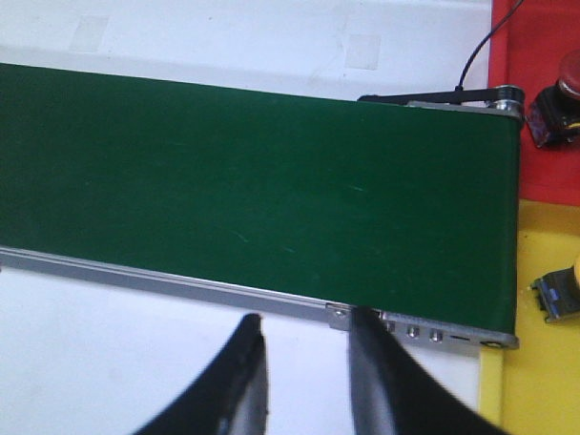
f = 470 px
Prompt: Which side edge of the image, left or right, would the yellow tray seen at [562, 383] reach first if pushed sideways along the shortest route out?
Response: Right

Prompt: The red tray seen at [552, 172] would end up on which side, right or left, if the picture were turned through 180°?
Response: Left

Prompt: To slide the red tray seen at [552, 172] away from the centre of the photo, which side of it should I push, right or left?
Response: Left

